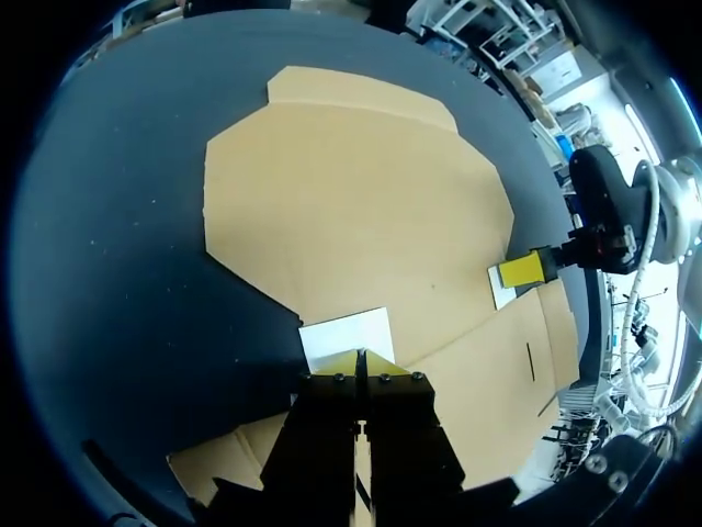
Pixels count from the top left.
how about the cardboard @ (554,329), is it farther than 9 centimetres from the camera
yep

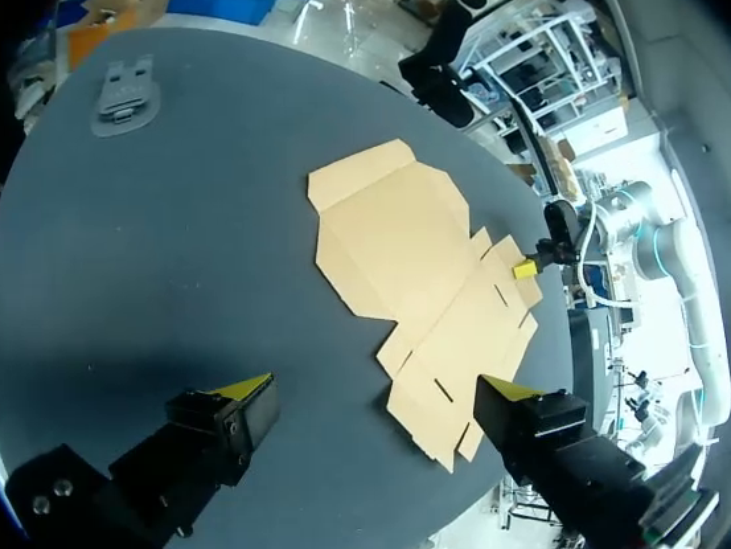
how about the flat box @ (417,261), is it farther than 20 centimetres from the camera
yep

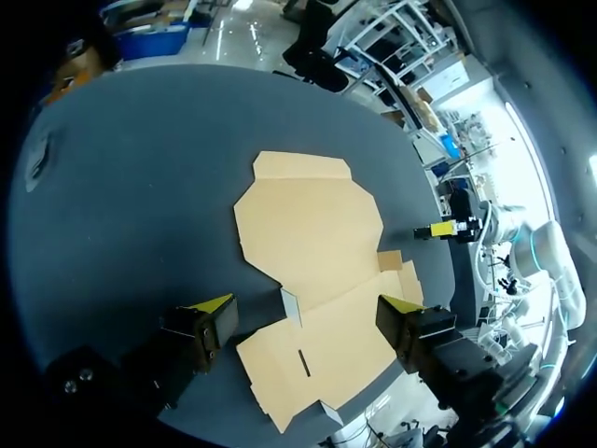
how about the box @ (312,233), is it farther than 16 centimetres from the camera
yep

